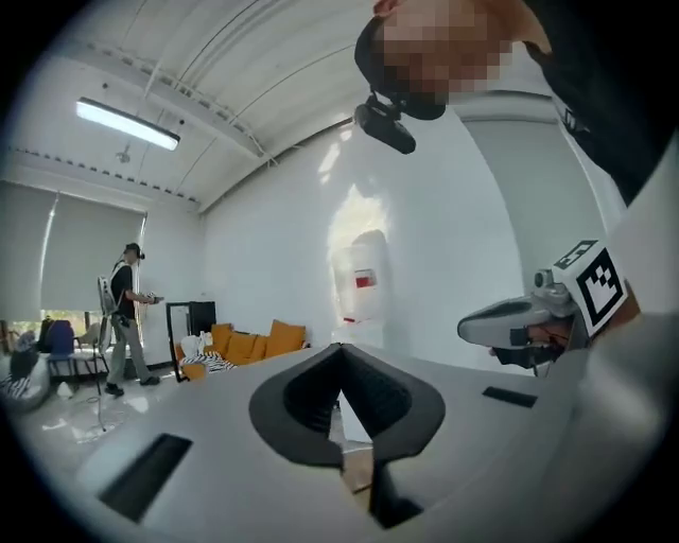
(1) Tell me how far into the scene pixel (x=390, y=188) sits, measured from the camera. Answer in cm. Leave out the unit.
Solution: 120.1
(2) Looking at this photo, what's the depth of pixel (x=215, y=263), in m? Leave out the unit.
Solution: 2.177
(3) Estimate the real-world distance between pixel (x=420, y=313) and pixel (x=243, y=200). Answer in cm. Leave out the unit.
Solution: 254.3
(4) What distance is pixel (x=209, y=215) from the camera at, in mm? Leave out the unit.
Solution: 2479
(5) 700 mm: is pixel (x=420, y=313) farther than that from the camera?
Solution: yes
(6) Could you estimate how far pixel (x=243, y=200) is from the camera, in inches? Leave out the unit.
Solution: 79.0
